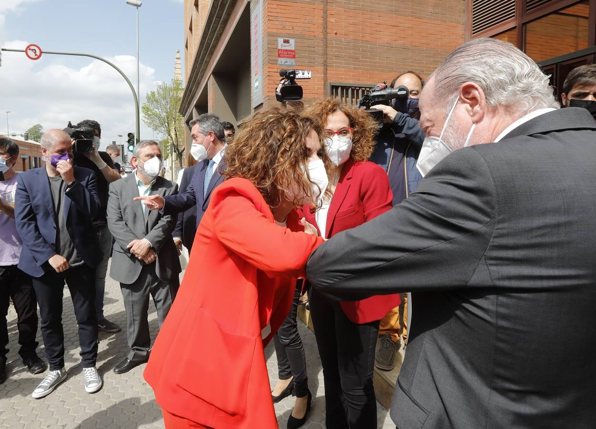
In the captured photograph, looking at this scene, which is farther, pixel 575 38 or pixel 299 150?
pixel 575 38

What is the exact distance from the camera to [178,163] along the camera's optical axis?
38.7 meters

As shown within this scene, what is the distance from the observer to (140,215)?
12.9 feet

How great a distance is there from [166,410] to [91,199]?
9.32 ft

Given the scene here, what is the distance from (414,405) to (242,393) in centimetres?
56

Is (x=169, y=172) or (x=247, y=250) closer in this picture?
(x=247, y=250)

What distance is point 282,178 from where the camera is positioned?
156cm

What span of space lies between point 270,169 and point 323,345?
1316 millimetres

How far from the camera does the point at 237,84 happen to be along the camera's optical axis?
1480 centimetres

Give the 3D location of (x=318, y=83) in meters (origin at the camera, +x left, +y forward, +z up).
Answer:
(-0.44, 8.45, 2.76)

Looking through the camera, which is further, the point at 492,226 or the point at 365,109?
the point at 365,109

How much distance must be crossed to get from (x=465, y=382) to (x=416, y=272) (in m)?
0.32

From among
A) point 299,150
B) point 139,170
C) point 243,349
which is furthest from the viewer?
point 139,170

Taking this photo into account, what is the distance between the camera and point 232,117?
1502 centimetres

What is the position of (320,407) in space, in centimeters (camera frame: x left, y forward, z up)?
(-18, 310, -149)

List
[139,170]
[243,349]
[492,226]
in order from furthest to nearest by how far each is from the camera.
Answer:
[139,170] > [243,349] > [492,226]

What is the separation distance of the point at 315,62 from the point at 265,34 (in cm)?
118

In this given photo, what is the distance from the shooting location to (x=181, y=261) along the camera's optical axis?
25.6 feet

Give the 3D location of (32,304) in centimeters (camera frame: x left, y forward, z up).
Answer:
(258, 389, -87)

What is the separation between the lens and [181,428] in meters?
1.43

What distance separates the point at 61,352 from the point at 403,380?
3551mm

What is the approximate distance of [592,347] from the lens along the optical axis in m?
0.91

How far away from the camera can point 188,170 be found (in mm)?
4574
